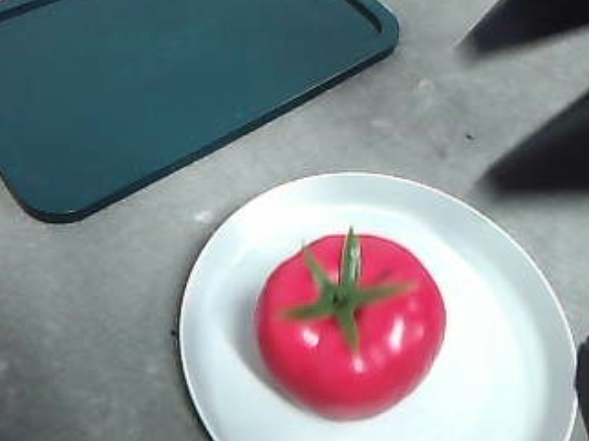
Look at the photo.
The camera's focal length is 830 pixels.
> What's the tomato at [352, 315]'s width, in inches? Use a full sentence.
In reality, the tomato at [352, 315] is 3.3 in wide.
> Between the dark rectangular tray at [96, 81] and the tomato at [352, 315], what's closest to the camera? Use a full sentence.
Checking the dark rectangular tray at [96, 81] against the tomato at [352, 315], the one with less depth is the tomato.
